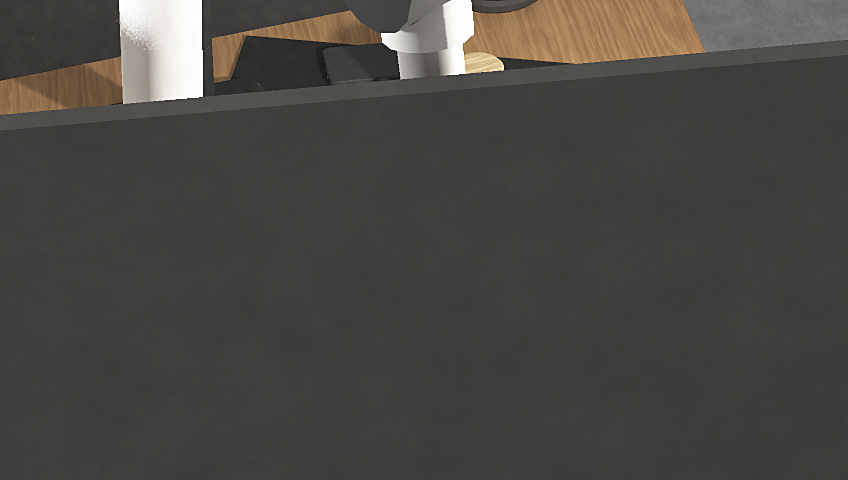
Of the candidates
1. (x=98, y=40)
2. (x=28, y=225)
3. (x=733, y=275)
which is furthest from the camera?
(x=98, y=40)

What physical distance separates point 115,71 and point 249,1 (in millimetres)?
267

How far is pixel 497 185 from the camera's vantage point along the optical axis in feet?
6.365

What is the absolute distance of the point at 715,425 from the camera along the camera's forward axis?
2.140 m

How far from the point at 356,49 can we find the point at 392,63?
0.168 feet

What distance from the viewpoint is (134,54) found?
2.269 metres

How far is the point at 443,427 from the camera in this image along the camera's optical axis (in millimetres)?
2088

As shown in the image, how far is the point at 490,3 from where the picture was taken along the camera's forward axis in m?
3.032

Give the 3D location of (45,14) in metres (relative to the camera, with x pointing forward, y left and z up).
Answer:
(2.657, 0.400, 0.238)

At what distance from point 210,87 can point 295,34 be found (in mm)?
269

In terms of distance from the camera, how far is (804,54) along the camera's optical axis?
1.919 metres

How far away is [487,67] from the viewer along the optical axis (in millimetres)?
2746

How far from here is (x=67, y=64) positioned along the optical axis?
2.705m

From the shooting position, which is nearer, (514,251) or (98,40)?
(514,251)

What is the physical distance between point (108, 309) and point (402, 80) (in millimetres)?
294

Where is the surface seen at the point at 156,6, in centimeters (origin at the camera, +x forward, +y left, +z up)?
(222.7, 23.7, 20.7)

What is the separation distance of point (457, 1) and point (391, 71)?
0.974 m

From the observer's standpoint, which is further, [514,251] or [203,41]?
[203,41]

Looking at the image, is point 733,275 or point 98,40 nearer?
point 733,275

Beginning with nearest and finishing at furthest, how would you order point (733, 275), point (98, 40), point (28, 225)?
point (28, 225) < point (733, 275) < point (98, 40)

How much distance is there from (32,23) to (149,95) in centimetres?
41.3

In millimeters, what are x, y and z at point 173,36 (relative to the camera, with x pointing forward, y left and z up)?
(2252, 224, 182)

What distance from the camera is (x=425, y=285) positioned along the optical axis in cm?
199.0
